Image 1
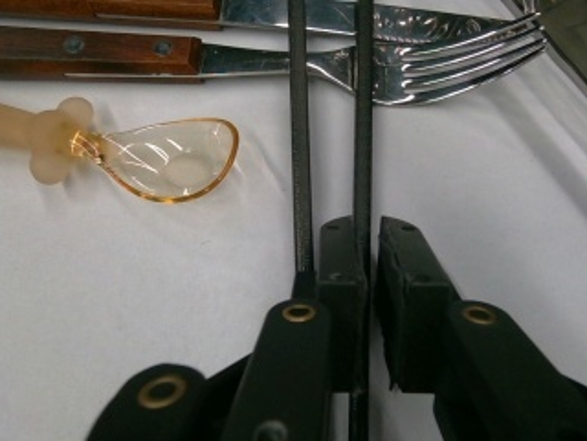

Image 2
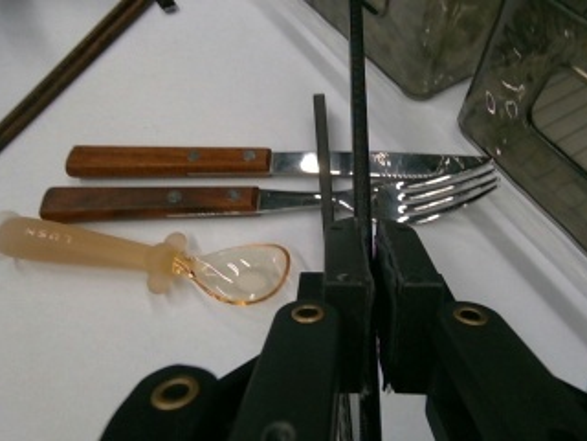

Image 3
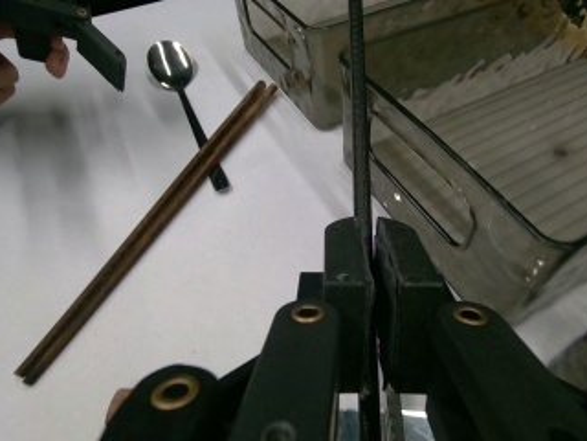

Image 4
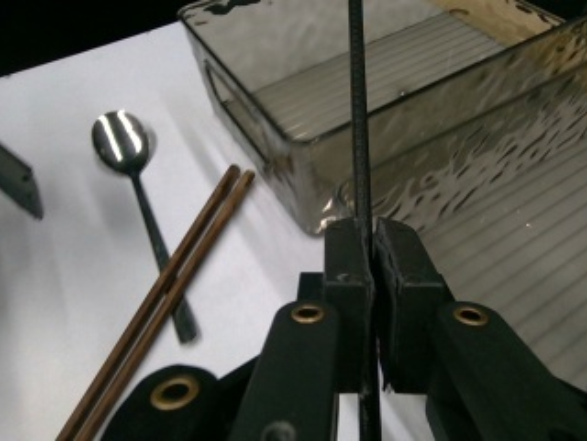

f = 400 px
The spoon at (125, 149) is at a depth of 277 mm.
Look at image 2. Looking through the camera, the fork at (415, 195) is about 175 mm away.
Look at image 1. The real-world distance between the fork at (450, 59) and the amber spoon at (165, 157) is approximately 93 mm.
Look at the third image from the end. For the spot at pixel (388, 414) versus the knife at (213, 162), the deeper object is the knife at (213, 162).
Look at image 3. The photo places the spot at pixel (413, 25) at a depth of 253 mm.
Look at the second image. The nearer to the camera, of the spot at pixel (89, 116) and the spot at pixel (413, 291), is the spot at pixel (413, 291).
